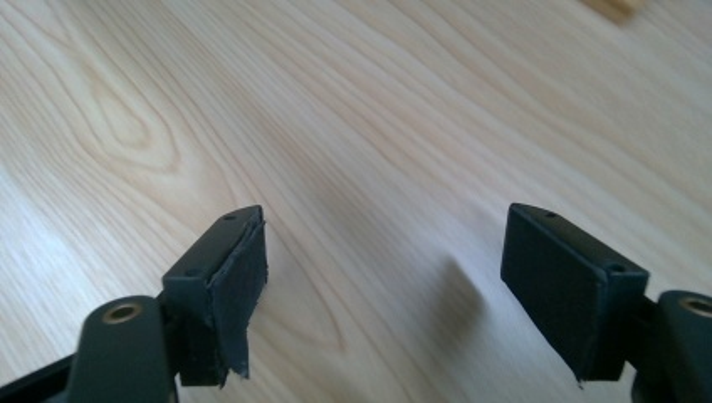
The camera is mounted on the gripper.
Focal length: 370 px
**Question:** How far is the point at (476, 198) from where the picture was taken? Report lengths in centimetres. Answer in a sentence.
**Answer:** I'd say 12.8 centimeters.

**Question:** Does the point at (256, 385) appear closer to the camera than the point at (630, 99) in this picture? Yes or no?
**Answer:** Yes

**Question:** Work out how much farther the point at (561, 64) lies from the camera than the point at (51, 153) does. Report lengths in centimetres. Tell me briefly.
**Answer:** Roughly 4.4 centimeters.

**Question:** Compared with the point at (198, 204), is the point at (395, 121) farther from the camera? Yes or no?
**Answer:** Yes

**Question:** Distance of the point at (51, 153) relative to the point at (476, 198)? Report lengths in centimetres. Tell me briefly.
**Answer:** Approximately 14.1 centimeters.

